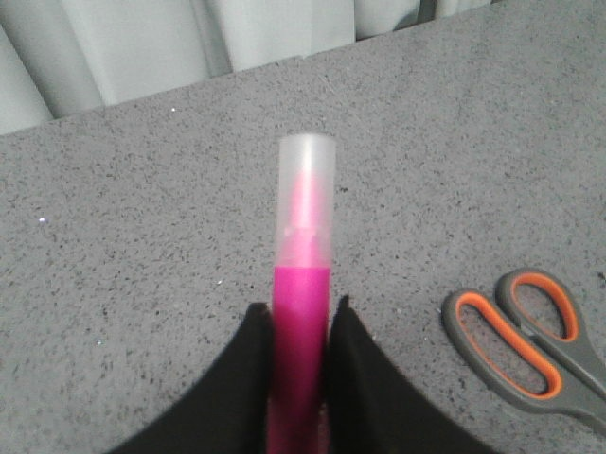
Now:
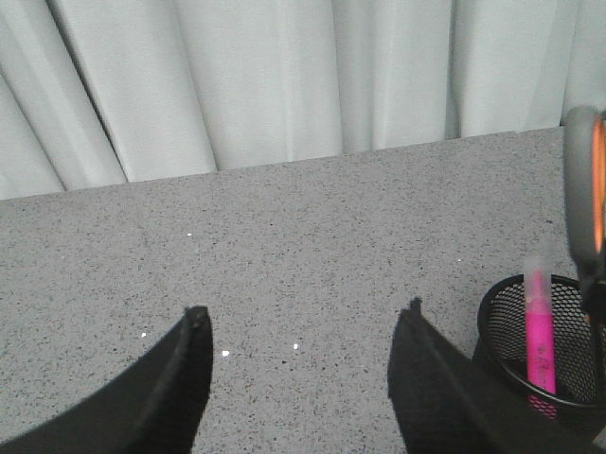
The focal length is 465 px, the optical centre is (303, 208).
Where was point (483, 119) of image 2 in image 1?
[253, 43]
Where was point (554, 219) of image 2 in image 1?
[349, 186]
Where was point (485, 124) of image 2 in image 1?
[258, 50]
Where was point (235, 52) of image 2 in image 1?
out of view
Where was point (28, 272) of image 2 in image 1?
out of view
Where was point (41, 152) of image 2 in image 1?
out of view
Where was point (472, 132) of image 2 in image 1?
[244, 65]
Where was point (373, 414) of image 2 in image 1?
out of view
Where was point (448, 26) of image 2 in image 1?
out of view
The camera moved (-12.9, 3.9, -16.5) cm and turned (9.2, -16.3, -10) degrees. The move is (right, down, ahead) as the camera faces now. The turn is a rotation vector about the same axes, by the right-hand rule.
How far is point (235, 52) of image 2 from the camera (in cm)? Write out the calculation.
Match in image 1: out of view, so can't triangulate
Depth by eye ≈ 50.3 cm
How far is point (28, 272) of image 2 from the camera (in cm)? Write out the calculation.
Match in image 1: out of view, so can't triangulate
Depth by eye ≈ 45.9 cm
